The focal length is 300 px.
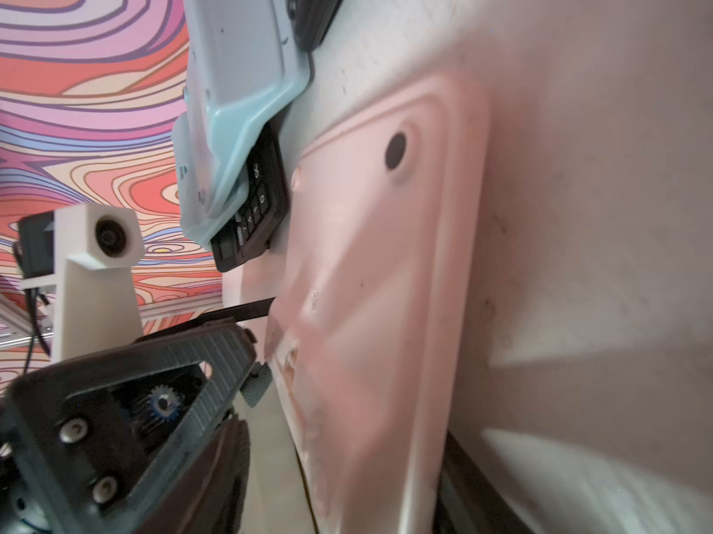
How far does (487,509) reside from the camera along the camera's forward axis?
0.202ft

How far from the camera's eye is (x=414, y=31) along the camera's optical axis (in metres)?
0.09

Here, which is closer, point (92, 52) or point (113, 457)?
point (113, 457)

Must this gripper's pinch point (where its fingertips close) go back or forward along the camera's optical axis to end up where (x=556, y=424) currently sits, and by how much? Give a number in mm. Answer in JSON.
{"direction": "back", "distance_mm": 22}

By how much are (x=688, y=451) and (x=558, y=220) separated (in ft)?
0.14

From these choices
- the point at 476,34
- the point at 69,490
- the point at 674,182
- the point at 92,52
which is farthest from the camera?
the point at 92,52

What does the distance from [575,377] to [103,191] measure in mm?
645

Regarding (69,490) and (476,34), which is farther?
(69,490)

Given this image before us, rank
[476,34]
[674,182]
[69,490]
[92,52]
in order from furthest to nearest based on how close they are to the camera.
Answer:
[92,52], [69,490], [476,34], [674,182]

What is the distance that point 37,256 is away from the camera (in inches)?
6.05

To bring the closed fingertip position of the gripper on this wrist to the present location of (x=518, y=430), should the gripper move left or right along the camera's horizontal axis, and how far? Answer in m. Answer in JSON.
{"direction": "right", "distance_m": 0.048}

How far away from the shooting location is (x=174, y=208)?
568mm

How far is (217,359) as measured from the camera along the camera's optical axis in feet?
0.38

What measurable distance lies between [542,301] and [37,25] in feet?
1.63

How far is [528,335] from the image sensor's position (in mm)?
76

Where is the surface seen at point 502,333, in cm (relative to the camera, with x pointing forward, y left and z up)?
(8.1, -3.8, -1.6)

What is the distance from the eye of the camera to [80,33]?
309 millimetres

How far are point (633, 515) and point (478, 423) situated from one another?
35 mm

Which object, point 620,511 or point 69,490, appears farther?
point 69,490

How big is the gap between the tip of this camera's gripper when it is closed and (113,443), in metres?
0.09

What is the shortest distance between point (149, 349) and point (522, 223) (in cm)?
13.4

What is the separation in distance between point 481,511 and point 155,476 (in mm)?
116

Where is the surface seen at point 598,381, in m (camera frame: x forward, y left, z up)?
(0.064, -0.049, -0.022)

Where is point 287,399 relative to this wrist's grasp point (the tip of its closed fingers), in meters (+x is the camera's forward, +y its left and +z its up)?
(0.033, 0.024, -0.003)

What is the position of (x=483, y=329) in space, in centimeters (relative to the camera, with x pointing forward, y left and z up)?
(8.6, -3.5, -1.6)

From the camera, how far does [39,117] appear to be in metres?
0.36

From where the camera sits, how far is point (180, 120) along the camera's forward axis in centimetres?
28.1
